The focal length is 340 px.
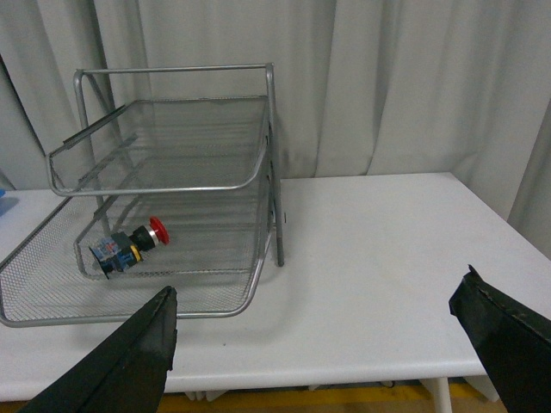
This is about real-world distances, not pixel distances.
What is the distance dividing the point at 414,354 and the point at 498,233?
0.317 meters

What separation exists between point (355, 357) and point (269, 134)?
0.290 meters

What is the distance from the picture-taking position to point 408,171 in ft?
2.471

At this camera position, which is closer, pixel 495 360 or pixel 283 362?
pixel 495 360

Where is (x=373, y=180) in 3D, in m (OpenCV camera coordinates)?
(0.212, -0.066, 0.748)

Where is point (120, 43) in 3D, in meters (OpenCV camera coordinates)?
(-0.267, -0.288, 0.585)

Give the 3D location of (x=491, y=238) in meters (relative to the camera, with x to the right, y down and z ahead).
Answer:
(0.355, 0.047, 0.562)

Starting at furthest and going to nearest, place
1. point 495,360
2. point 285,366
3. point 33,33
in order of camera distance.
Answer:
1. point 33,33
2. point 285,366
3. point 495,360

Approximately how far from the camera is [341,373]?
1.186 feet

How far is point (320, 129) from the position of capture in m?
0.692

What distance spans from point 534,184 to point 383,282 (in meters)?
0.470

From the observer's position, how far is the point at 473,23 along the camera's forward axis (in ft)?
1.954

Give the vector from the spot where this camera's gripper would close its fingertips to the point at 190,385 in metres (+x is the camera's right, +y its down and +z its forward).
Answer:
(-0.097, 0.161, 0.257)

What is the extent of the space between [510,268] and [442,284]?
118mm

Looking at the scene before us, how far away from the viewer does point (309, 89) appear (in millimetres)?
648

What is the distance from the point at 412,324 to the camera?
1.362ft

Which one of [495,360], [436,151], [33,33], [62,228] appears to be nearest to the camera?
[495,360]

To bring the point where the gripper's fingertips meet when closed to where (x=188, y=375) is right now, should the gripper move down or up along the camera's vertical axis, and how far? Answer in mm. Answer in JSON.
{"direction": "down", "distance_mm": 154}

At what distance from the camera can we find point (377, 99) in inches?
26.20

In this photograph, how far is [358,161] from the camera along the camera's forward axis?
28.95 inches

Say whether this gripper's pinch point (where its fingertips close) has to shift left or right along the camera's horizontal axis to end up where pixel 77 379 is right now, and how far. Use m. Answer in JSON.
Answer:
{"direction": "left", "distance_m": 0.046}

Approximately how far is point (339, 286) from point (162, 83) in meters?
0.473

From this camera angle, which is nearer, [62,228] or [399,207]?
[62,228]

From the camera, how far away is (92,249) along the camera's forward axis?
14.65 inches

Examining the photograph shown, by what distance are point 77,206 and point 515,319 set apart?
0.508 meters

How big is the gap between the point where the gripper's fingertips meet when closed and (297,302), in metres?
0.365

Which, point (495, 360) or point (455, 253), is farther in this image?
point (455, 253)
